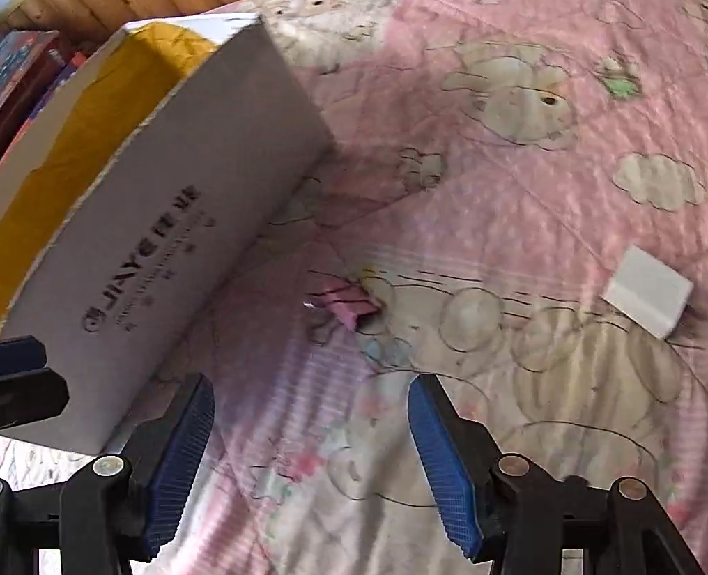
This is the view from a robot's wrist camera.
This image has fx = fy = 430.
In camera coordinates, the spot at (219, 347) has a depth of 27 centimetres.
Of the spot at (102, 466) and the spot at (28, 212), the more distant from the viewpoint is the spot at (28, 212).
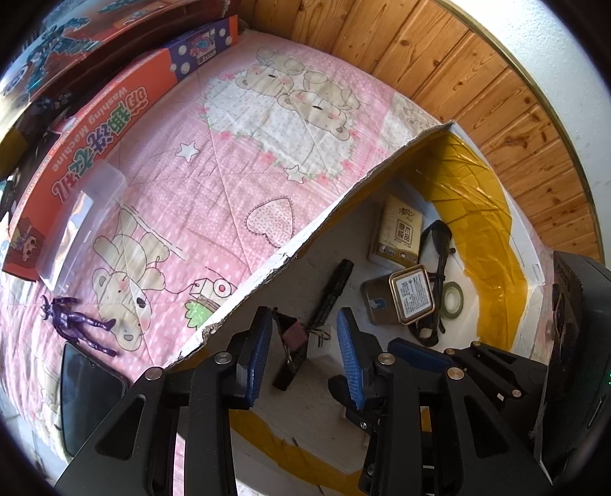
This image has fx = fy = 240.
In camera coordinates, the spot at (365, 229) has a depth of 25 centimetres.
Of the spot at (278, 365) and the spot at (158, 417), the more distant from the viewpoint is the spot at (278, 365).
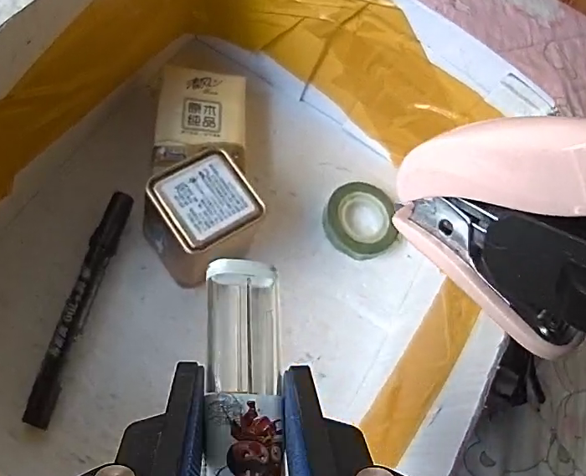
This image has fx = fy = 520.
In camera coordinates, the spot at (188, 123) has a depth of 29 centimetres.
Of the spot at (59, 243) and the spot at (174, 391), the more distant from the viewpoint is the spot at (59, 243).
